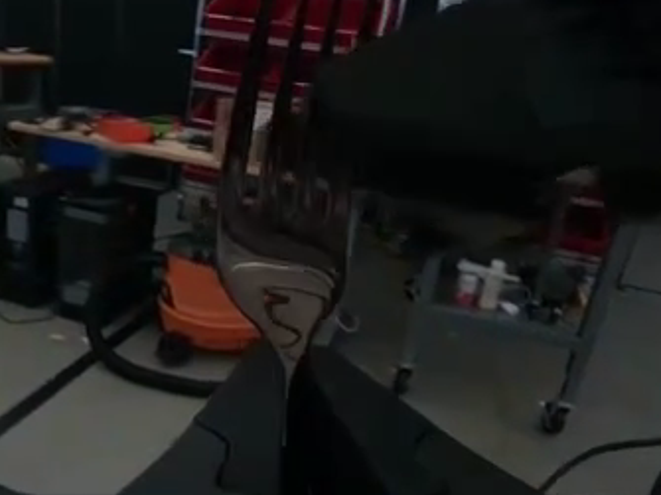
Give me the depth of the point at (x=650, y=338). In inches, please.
about 142.3 inches
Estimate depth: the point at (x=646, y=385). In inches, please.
about 120.3 inches
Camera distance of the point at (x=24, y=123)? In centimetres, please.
about 274.7 centimetres
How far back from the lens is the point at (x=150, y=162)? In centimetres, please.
about 283.3 centimetres
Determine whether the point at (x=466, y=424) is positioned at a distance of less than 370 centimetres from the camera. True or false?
true
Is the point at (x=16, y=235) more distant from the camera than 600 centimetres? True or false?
false
